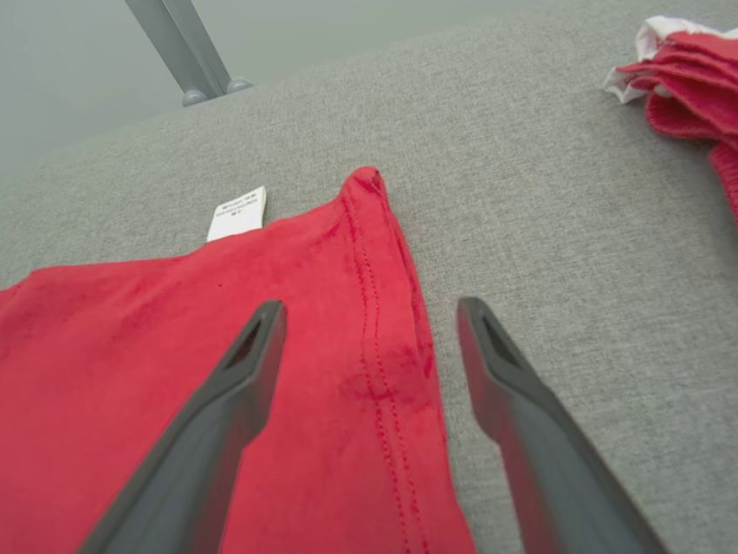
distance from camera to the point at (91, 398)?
Somewhere near 6.2 in.

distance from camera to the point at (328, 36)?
Somewhere near 21.4 in.

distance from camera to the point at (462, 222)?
Somewhere near 6.8 in.

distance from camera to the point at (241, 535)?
Somewhere near 4.8 in.

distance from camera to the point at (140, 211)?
Somewhere near 8.9 in.

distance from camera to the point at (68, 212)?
Somewhere near 9.6 in.

